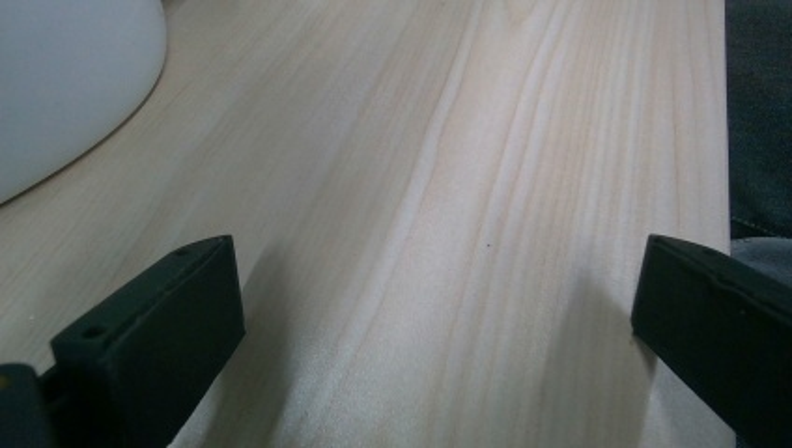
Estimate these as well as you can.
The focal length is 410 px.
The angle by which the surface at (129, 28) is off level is 87°.
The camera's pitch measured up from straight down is 27°.
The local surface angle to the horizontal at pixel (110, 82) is 89°.
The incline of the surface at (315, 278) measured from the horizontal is 0°.
